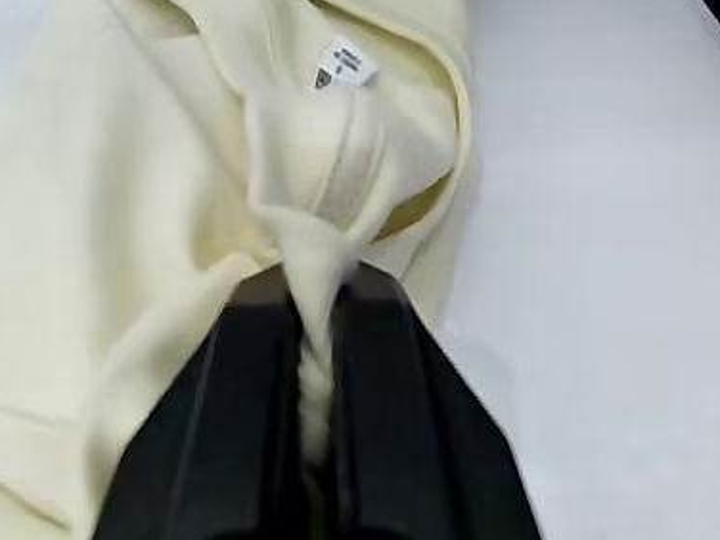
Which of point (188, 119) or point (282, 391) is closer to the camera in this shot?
point (282, 391)

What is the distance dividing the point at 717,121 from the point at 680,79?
0.023 metres

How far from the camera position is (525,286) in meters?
0.156

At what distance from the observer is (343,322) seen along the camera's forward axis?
0.071 meters

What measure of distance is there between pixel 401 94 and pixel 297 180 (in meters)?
0.083

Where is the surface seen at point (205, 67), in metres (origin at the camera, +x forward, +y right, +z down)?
(0.154, -0.041, -0.054)

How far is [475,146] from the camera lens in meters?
0.181

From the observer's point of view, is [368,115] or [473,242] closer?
[368,115]

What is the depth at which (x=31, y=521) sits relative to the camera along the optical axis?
0.100 m

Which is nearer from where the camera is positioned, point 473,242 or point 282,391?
point 282,391

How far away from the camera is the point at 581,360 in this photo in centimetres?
14.4

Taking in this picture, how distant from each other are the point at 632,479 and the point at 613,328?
38mm

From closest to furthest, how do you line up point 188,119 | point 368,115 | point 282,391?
point 282,391, point 368,115, point 188,119

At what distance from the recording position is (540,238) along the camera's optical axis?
0.165 m

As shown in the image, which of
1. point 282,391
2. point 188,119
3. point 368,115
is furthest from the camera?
point 188,119

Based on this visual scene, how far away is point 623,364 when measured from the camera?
14.3cm

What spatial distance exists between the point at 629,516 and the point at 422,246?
0.246 ft

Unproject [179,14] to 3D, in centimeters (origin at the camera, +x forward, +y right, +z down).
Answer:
(17.3, -5.4, -7.7)

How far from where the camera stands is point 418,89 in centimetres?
17.1

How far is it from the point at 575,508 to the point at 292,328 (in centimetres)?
8.8

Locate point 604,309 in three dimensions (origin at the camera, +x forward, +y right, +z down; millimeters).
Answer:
(152, 64, 10)

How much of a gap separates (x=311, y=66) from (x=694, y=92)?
0.138m

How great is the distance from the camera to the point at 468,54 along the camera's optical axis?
0.590 feet
